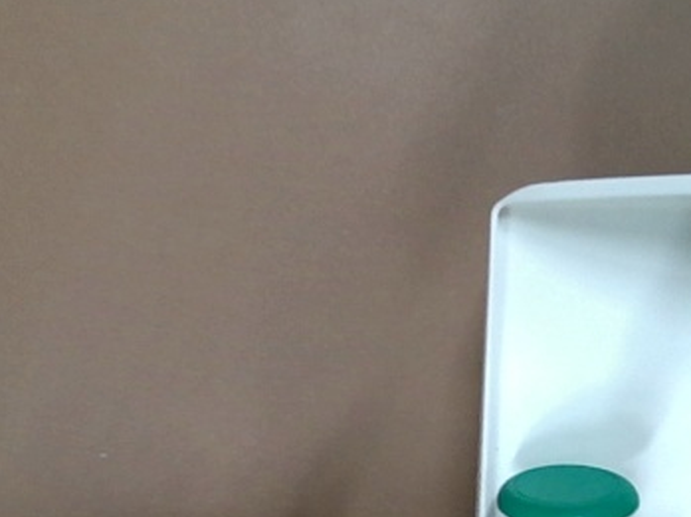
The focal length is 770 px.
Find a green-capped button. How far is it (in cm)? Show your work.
Location: (563, 504)
Edges: (499, 505), (638, 505)
Span in pixels = 638 − 499 = 139 px
True span ≈ 3.7 cm
Distance = focal length × true span ÷ span in pixels = 770 × 3.7 ÷ 139 = 20.5 cm
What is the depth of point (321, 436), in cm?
32.7
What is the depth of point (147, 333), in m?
0.325
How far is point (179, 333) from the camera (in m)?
0.324
